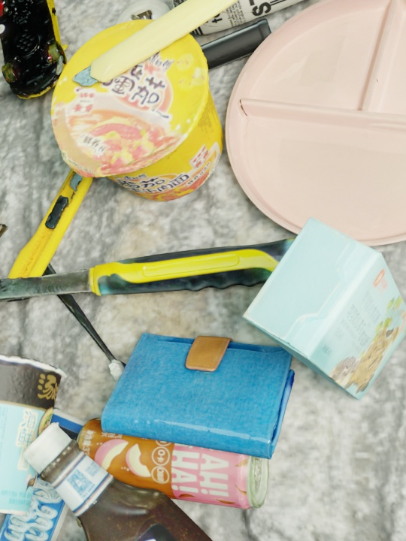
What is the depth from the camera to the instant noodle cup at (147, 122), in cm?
60.4
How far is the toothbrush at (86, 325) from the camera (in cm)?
64.0
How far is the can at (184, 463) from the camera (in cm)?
54.8
